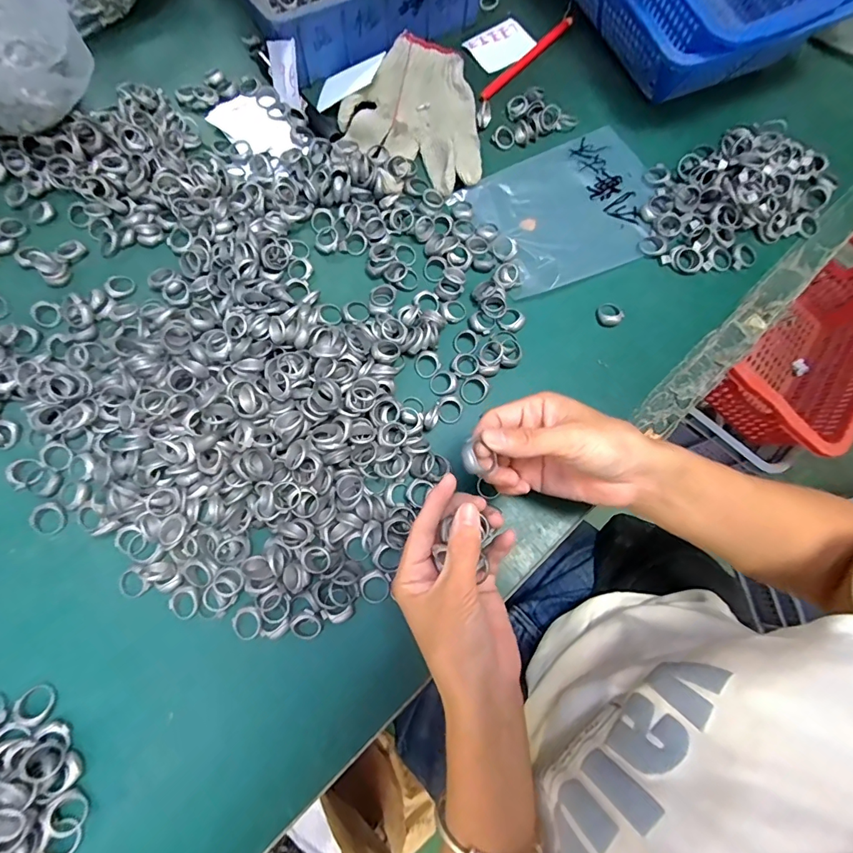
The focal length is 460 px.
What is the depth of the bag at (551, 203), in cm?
44.4
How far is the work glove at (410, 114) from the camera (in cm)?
45.9
